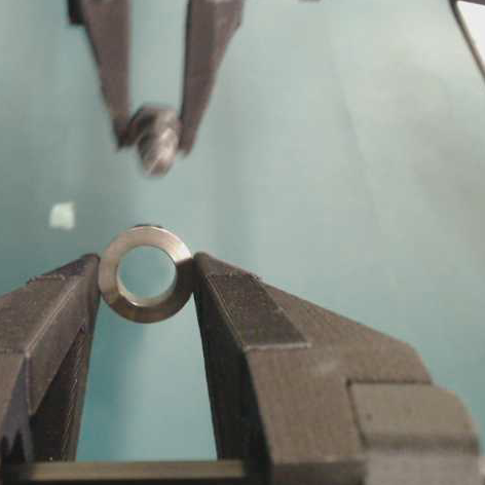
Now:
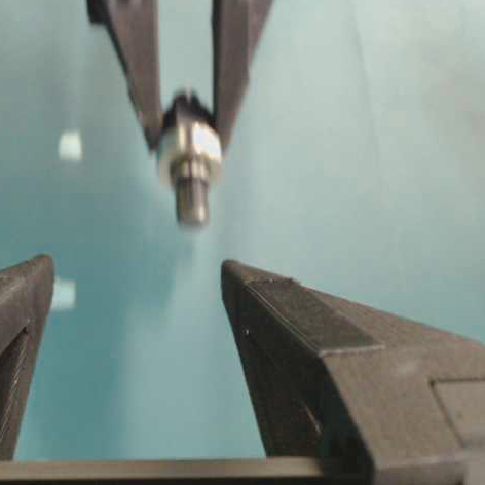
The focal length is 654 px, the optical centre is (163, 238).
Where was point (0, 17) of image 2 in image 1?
out of view
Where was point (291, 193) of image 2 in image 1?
[279, 256]
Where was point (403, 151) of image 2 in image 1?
[393, 216]
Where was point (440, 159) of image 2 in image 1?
[432, 224]
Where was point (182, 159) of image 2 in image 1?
moved
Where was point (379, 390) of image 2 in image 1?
on the gripper
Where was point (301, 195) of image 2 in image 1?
[290, 259]
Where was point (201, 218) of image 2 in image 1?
moved
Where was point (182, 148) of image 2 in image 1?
moved
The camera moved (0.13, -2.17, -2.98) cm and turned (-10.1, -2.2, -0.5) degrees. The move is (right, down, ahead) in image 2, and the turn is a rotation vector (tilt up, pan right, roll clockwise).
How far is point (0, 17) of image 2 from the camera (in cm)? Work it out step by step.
Match in image 1: out of view, so can't triangulate
Depth by eye: about 35.4 cm
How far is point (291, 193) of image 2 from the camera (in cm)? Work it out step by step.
Match in image 1: (279, 256)
Lens distortion: small
Without the rotation = (279, 256) rotated by (10.1, 2.2, 0.5) degrees = (307, 141)
Disparity in y = 141 - 193 = -52 px
Pixels from centre = 141 - 238 = -97 px
Depth = (focal length * move down - pixels from centre * move ahead) / disparity = (654 * (-2.17) - (-97) * (-2.98)) / (-52) = (-1419.18 - 289.06) / (-52) = -1708.24 / (-52) = 32.9 cm
